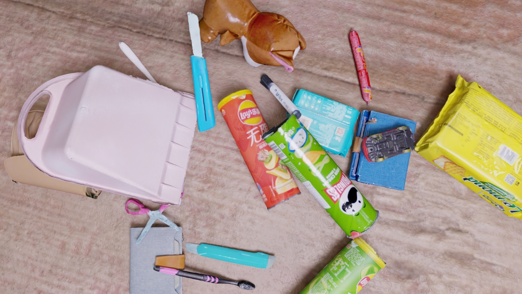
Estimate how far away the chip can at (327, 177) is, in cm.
64.7
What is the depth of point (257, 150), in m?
0.652
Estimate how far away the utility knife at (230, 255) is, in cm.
70.0
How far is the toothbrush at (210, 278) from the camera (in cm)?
68.0
